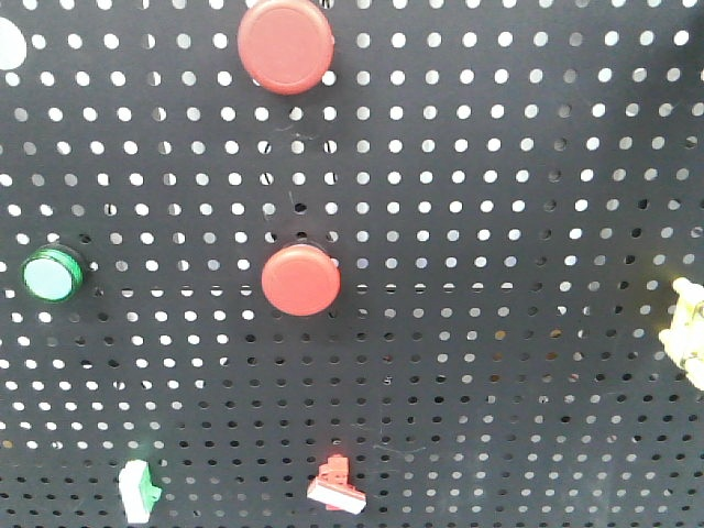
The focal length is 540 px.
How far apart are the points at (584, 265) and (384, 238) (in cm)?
11.0
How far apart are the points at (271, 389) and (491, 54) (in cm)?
21.8
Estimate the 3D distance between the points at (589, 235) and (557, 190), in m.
0.03
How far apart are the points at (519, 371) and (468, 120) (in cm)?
15.4
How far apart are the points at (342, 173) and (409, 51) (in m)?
0.06
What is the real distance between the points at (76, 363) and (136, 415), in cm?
4.8
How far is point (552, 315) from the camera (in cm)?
30.6
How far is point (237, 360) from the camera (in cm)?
31.4
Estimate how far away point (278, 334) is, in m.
0.31
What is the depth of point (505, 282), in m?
0.29
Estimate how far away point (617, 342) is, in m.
0.32
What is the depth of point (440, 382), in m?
0.32
